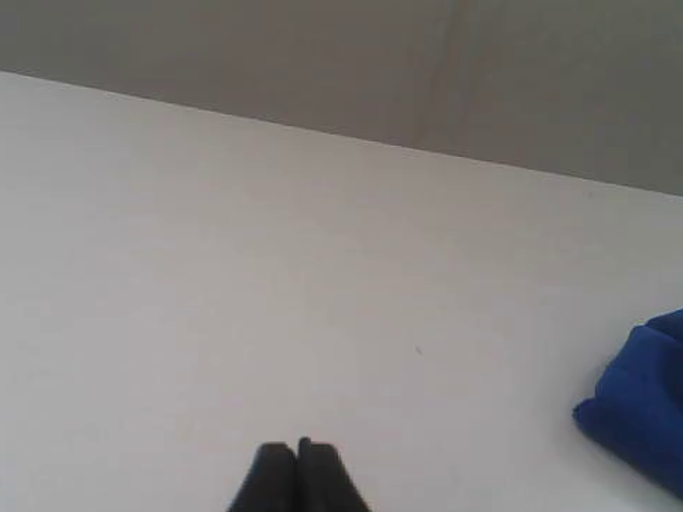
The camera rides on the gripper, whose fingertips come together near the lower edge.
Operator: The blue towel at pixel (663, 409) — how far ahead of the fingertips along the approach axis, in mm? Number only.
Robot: 253
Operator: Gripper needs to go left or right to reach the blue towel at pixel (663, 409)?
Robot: right
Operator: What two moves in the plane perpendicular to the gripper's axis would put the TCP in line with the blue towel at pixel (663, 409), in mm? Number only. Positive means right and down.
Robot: (213, 122)
